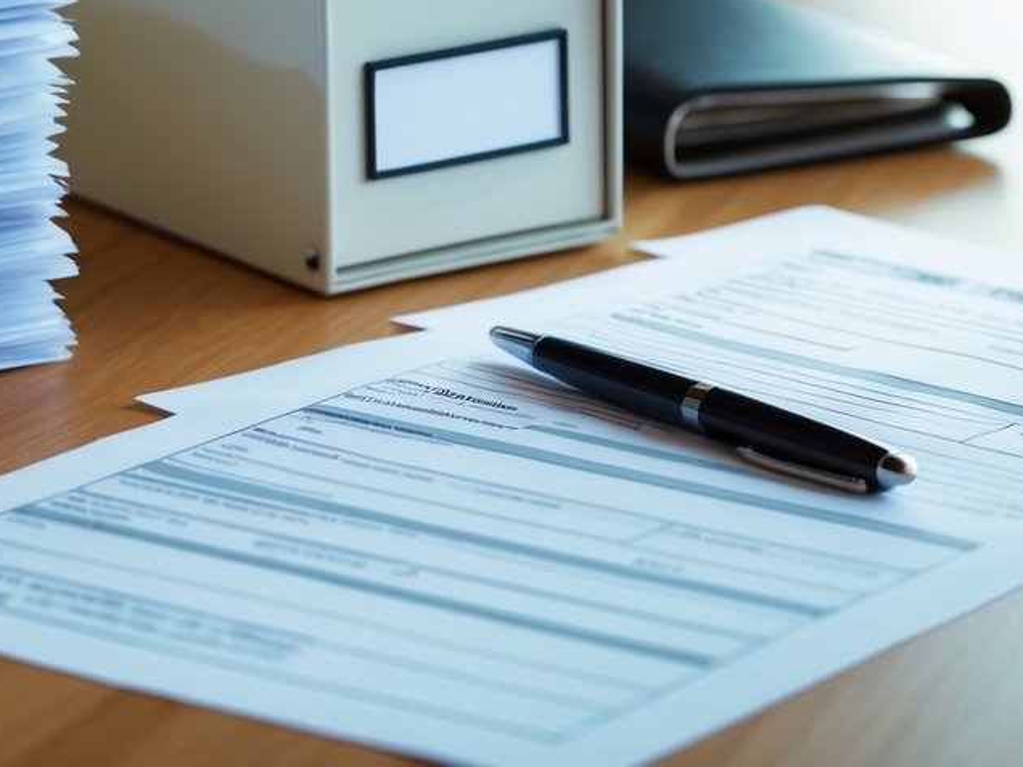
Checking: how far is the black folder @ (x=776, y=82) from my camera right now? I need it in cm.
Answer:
129.5 cm.
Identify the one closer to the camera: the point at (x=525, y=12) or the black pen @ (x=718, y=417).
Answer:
The black pen @ (x=718, y=417).
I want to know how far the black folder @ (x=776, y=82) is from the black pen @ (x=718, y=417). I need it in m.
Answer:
0.289 m.
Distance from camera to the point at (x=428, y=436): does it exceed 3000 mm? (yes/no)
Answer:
No.
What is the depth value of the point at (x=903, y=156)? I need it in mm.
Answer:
1332 mm.
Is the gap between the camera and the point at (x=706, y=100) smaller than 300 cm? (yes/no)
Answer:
Yes.
